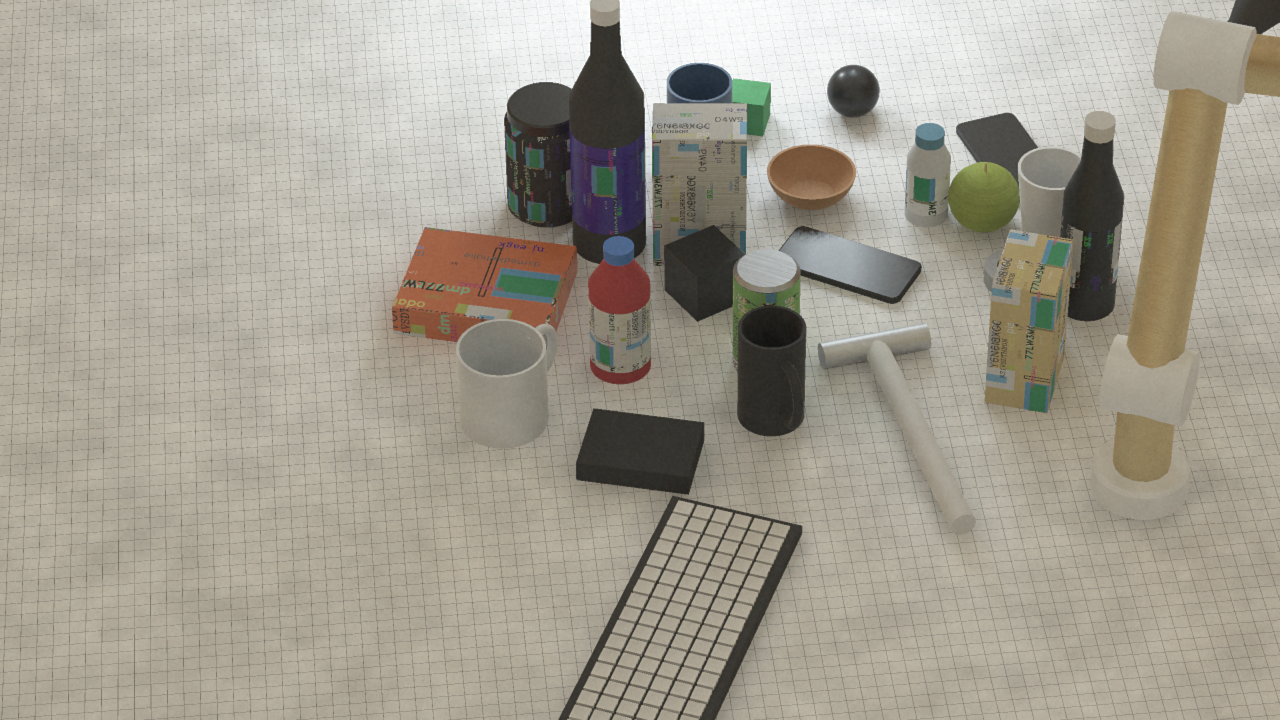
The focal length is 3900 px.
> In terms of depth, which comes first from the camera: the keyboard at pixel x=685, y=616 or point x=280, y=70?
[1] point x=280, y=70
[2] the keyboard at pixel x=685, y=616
[2]
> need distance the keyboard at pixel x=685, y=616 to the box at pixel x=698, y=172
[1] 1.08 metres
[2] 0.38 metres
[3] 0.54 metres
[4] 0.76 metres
[3]
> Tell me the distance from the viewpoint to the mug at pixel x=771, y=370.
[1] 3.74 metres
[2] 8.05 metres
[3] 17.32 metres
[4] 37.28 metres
[1]
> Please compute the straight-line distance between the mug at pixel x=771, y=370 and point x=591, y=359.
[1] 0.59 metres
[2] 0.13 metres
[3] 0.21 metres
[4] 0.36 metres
[3]
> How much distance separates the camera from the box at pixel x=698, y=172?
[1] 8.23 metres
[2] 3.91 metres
[2]
